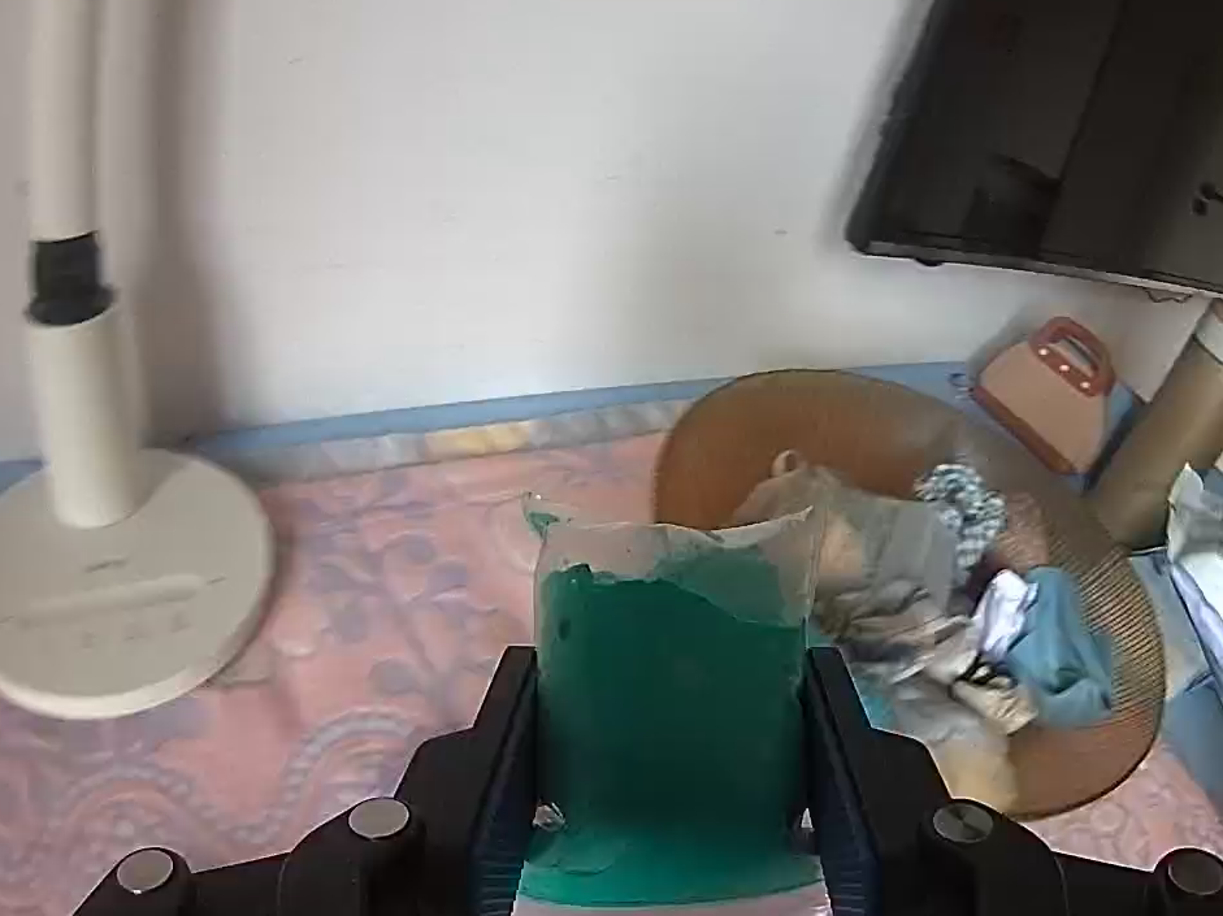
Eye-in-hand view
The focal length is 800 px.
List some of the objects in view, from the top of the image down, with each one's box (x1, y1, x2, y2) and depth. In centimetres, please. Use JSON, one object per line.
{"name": "brown handbag-shaped box", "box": [973, 316, 1115, 474], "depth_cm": 58.8}
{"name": "brown bowl", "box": [654, 370, 1165, 819], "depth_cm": 43.5}

